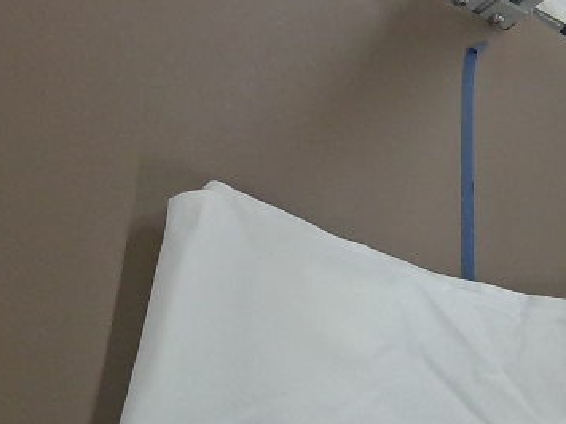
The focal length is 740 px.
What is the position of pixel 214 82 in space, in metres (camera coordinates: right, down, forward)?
(-0.037, -0.070, 0.394)

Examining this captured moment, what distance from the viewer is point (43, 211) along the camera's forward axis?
32.4 centimetres

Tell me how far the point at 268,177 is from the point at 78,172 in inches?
4.04

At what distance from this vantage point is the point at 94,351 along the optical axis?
318mm

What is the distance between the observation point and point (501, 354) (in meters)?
0.44

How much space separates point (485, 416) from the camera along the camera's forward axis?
415 mm

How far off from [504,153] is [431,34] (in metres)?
0.09

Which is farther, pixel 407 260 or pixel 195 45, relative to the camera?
pixel 407 260

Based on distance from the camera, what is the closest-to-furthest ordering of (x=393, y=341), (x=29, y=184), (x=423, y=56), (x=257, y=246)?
(x=29, y=184)
(x=257, y=246)
(x=393, y=341)
(x=423, y=56)

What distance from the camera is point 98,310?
12.74 inches

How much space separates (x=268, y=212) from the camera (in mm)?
383

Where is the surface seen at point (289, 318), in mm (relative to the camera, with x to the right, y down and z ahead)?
(3, 52, 371)

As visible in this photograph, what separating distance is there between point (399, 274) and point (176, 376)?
0.476 ft

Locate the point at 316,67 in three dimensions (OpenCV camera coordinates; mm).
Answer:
(20, -85, 434)

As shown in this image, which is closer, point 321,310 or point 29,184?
point 29,184

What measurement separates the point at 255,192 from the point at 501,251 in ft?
0.56

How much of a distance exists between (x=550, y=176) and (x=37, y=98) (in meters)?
0.34

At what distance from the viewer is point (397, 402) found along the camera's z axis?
389mm

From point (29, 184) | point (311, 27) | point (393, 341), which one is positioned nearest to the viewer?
point (29, 184)

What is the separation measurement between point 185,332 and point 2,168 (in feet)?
0.36

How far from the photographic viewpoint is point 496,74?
517 millimetres

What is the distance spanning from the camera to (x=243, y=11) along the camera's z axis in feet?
1.37

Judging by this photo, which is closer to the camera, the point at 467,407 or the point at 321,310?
the point at 321,310
